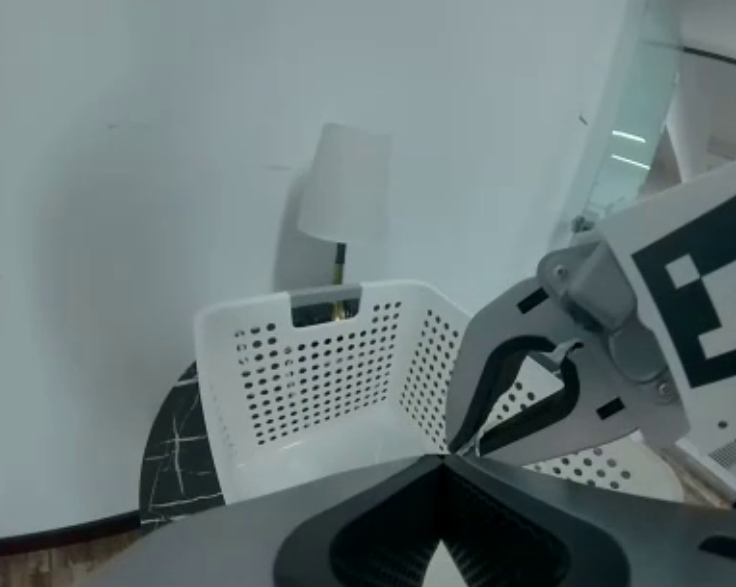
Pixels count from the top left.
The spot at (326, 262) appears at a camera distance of 66.9 centimetres.
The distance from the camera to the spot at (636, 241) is 6.7 centimetres.
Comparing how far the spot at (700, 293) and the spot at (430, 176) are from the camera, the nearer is the spot at (700, 293).
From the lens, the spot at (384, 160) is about 46.3 centimetres away.
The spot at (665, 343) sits 6.1 centimetres from the camera.
